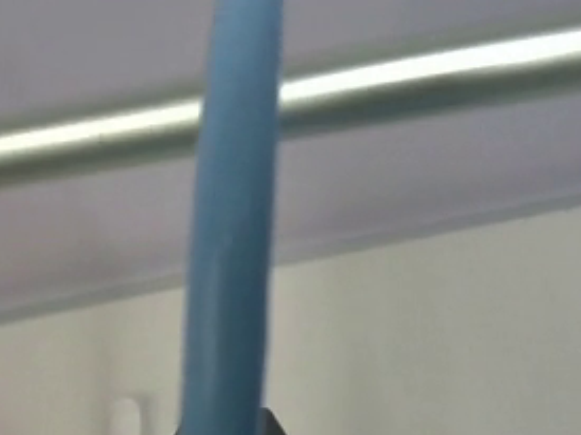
Question: camera to point (358, 307) distance pls
A. 0.370 metres B. 0.744 metres
Answer: B.

Question: How far is point (322, 408) from me, looking through this camera?
A. 0.685 metres B. 1.235 metres C. 2.226 metres
Answer: A.

Question: If I'm looking through this camera, how far away is point (480, 395)?
A. 1.367 metres B. 0.323 metres C. 0.665 metres
Answer: C.

